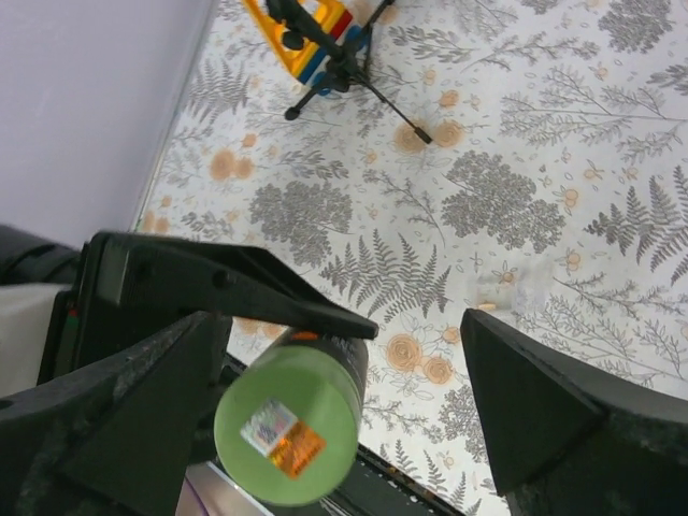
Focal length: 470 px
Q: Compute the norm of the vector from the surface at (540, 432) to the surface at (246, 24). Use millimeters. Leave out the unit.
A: 701
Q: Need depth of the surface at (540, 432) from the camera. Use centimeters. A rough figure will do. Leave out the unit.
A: 9
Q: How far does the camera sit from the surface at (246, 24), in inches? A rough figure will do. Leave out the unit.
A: 26
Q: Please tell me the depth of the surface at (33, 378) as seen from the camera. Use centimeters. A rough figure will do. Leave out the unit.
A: 16
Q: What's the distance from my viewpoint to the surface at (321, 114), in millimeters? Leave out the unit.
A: 583
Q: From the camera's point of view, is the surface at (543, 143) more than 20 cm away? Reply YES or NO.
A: YES
